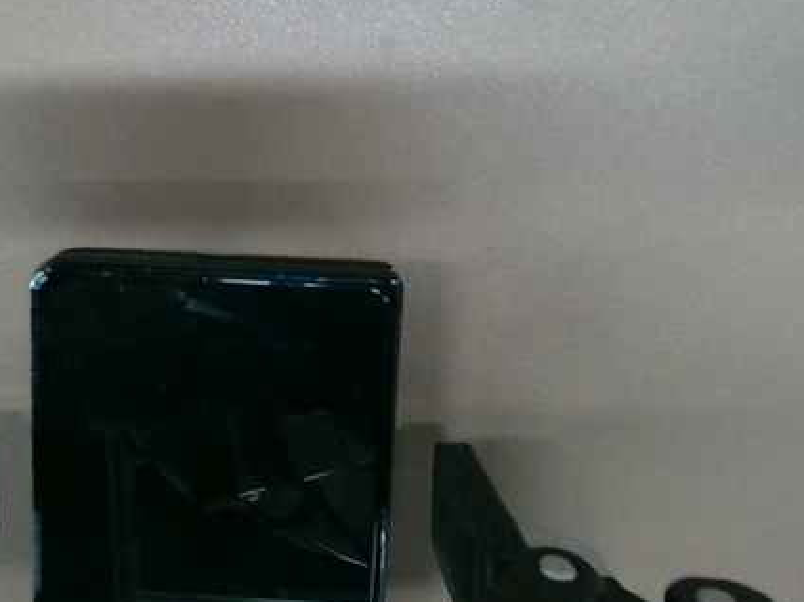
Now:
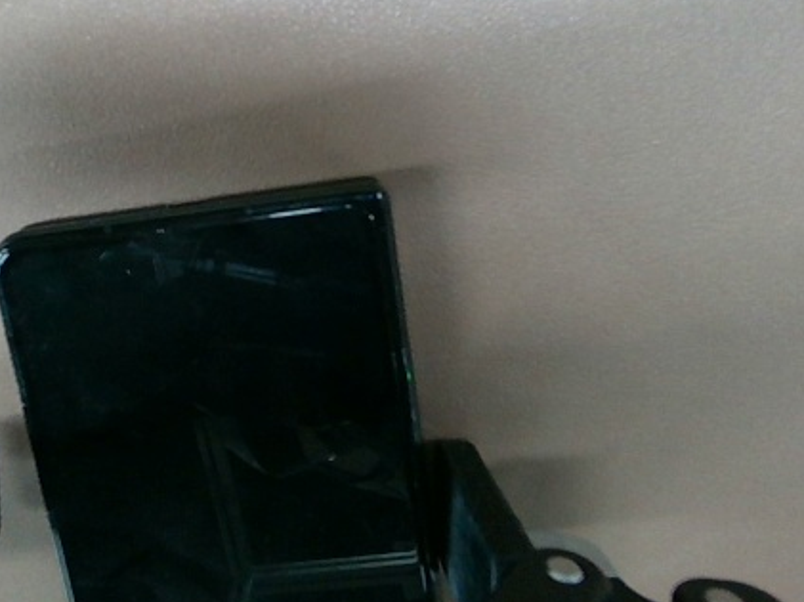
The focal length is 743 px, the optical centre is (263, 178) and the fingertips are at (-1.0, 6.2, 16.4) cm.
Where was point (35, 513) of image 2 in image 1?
[16, 518]
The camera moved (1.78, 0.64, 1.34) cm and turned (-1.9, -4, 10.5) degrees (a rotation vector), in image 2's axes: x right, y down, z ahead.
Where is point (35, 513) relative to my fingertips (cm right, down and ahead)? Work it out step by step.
Same point in image 1: (16, 518)
Lens distortion: small
Without the rotation = (16, 518) rotated by (1.9, 4, -10.5) degrees = (137, 516)
Disparity in x = 137 - 35 = 102 px
Pixels from centre = 137 - 263 = -126 px
Depth = (focal length * move right - pixels from centre * move ahead) / disparity = (743 * 1.78 - (-126) * 1.34) / 102 = (1322.54 - (-168.84)) / 102 = 1491.38 / 102 = 14.6 cm
Right of the camera = (x - centre x) * depth / focal length = (35 - 263) * 14.6 / 743 = -4.5 cm
Down from the camera = (y - centre y) * depth / focal length = (513 - 178) * 14.6 / 743 = 6.6 cm
Offset = (right, down, depth) - fingertips = (-4.5, 6.6, 14.6) - (-1.0, 6.2, 16.4) = (-3.5, 0.4, -1.8) cm
Between the fingers? maybe
